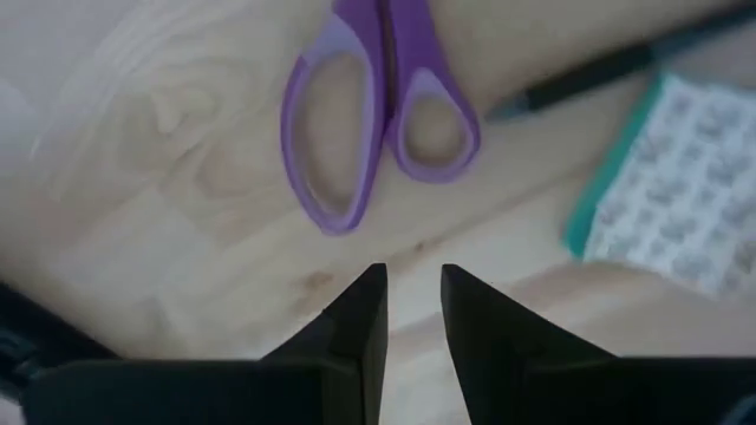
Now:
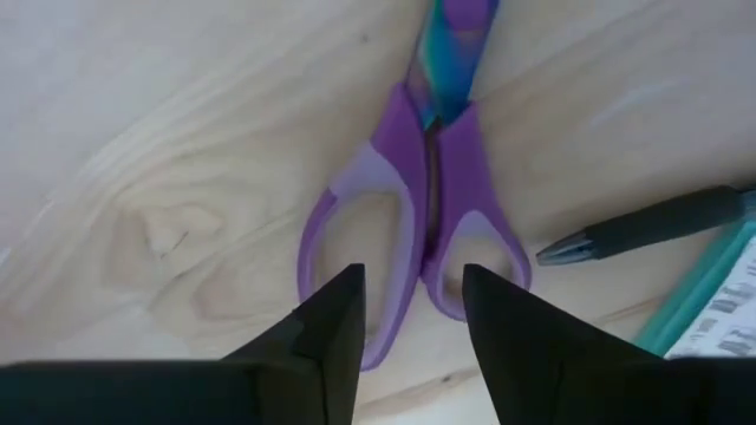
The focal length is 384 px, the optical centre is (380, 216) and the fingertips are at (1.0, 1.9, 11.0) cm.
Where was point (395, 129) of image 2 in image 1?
[353, 0]
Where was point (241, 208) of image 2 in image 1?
[231, 85]
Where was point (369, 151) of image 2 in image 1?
[333, 18]
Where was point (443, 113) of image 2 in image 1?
out of view
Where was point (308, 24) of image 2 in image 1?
out of view
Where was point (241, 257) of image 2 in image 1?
[235, 133]
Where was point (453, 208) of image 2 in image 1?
[406, 70]
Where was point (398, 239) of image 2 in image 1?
[363, 105]
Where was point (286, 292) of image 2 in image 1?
[274, 164]
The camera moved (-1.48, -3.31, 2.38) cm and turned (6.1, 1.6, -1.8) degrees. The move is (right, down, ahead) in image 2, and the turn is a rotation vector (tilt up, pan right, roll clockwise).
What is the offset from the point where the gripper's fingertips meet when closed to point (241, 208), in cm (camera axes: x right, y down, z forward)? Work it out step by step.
In image 1: (231, 85)
Lens distortion: small
With the camera's turn undone = (231, 85) rotated by (-6.1, -1.6, 1.8) degrees = (227, 123)
Shift in y = 123 - 208 = -85 px
Pixels from centre = 123 - 216 = -93 px
Depth = (focal length * move down - pixels from centre * move ahead) / shift = (384 * (-3.31) - (-93) * 2.38) / (-85) = (-1271.04 - (-221.34)) / (-85) = -1049.7 / (-85) = 12.3 cm
Right of the camera = (x - centre x) * depth / focal length = (241 - 380) * 12.3 / 384 = -4.5 cm
Down from the camera = (y - centre y) * depth / focal length = (208 - 216) * 12.3 / 384 = -0.3 cm
From the fingertips = (right, down, depth) - fingertips = (-4.5, -0.3, 12.3) - (1.0, 1.9, 11.0) = (-5.5, -2.2, 1.3) cm
If I closed now, would that point be between the fingertips? no
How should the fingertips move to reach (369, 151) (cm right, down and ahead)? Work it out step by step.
In image 1: (333, 18)
Lens distortion: small
With the camera's turn undone = (333, 18) rotated by (-6.1, -1.6, 1.8) degrees = (330, 65)
Shift in y = 65 - 151 = -86 px
Pixels from centre = 65 - 216 = -151 px
Depth = (focal length * move down - pixels from centre * move ahead) / shift = (384 * (-3.31) - (-151) * 2.38) / (-86) = (-1271.04 - (-359.38)) / (-86) = -911.66 / (-86) = 10.6 cm
Right of the camera = (x - centre x) * depth / focal length = (369 - 380) * 10.6 / 384 = -0.3 cm
Down from the camera = (y - centre y) * depth / focal length = (151 - 216) * 10.6 / 384 = -1.8 cm
From the fingertips = (right, down, depth) - fingertips = (-0.3, -1.8, 10.6) - (1.0, 1.9, 11.0) = (-1.3, -3.7, -0.4) cm
If I closed now, would that point be between the fingertips? no
